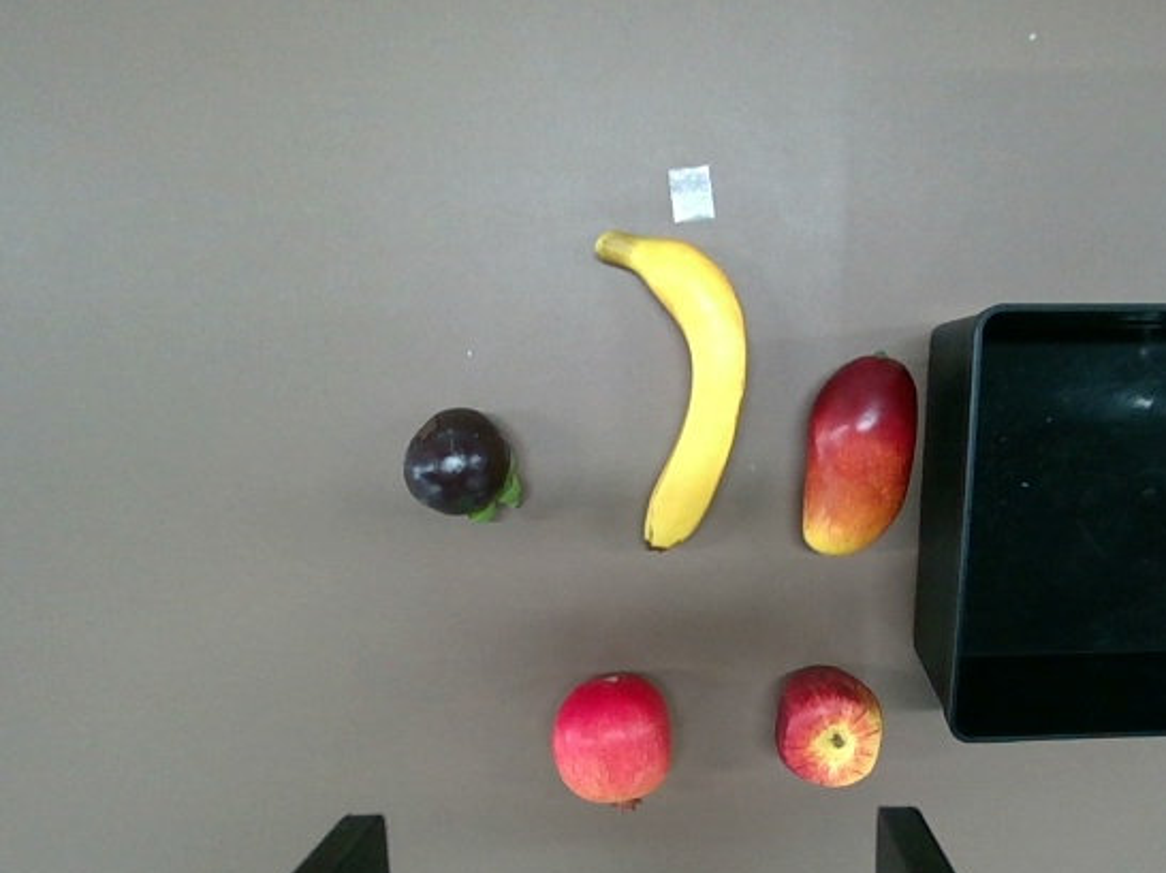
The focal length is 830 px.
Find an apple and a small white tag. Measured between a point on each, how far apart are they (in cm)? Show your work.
Apple: pixel (831, 728), depth ≈ 50.3 cm
Small white tag: pixel (688, 193), depth ≈ 48.6 cm
Gap across the image ≈ 33.1 cm
Depth gap = 50.3 − 48.6 = 1.7 cm
Total distance = √(gap across the image² + depth gap²) = √(33.1² + 1.7²) = 33.1 cm
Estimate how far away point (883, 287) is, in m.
0.504
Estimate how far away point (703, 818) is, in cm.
58.0
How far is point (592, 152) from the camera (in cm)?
47.9
